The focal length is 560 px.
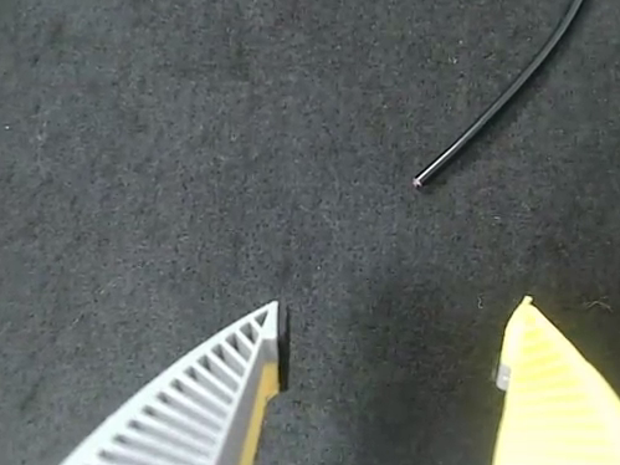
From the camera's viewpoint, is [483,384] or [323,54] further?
[323,54]

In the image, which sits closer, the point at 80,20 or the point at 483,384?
the point at 483,384

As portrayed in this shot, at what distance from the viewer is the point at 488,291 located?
0.520 ft

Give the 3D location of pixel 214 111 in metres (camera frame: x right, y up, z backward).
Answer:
(-0.030, 0.038, -0.178)

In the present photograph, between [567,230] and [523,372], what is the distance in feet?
0.231

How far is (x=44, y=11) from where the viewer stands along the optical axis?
0.633ft

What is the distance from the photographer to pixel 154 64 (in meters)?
0.184

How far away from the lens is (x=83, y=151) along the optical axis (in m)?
0.181

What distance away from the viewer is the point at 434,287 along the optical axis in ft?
0.526

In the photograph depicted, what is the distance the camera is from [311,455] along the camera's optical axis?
0.155 meters

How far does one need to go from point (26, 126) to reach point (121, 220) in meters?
0.047

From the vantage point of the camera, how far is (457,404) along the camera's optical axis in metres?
0.154

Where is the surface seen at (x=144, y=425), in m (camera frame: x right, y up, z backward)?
(-0.026, -0.030, -0.089)

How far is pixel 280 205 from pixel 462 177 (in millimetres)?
55

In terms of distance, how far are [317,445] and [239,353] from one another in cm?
6.0

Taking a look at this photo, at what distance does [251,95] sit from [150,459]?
0.400 feet

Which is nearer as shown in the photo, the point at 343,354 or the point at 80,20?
the point at 343,354

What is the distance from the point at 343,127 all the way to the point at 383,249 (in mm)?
40

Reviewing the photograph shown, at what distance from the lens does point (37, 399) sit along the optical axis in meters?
0.168

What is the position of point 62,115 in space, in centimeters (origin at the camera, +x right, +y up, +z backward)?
(-8.0, 3.8, -18.4)

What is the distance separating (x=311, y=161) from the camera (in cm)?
17.2
